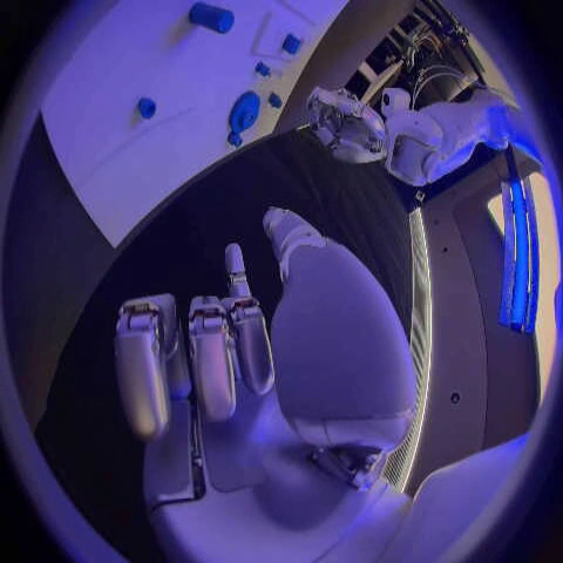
The distance from the camera to the spot at (x=378, y=264) is 104.9 centimeters.
Along the camera's viewing axis, the spot at (x=138, y=222) is 16.7 centimeters out.
distance from the spot at (x=148, y=170) to the spot at (x=138, y=222) is roughly 7.1 centimeters
From where the picture was taken, the spot at (x=371, y=178) is about 142.0 centimeters away.
The actual distance between the spot at (x=197, y=163) and the spot at (x=168, y=181) is close to 5.7 centimeters.
The spot at (x=197, y=171) sits 22.3 centimeters from the camera.
Going straight from the spot at (x=378, y=264) to the spot at (x=197, y=171) covers 122.4 centimeters.
